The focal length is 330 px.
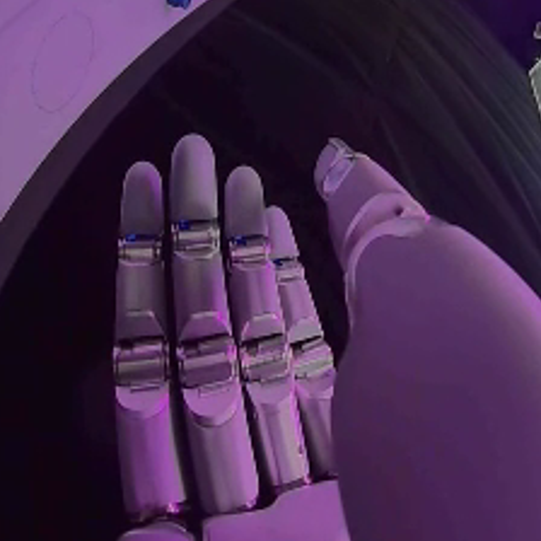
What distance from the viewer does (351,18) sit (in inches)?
37.50

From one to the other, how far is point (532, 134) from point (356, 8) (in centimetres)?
128.9

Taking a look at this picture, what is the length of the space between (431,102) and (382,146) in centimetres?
39.0

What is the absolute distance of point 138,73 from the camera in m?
0.35

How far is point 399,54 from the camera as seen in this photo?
1003mm

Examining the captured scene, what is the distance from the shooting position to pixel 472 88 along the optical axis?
1.20 metres

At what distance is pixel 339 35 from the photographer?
87.7 cm

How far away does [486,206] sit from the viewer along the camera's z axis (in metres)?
0.93

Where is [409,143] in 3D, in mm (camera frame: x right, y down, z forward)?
(381, -296, 843)

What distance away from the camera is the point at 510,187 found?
3.461ft

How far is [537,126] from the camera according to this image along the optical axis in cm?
150.7

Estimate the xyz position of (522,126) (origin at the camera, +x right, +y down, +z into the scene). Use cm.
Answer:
(135.4, -68.0, 137.4)

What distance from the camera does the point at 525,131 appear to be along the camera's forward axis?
1359 mm

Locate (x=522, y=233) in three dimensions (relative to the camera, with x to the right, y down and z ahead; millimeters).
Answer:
(947, -127, 985)
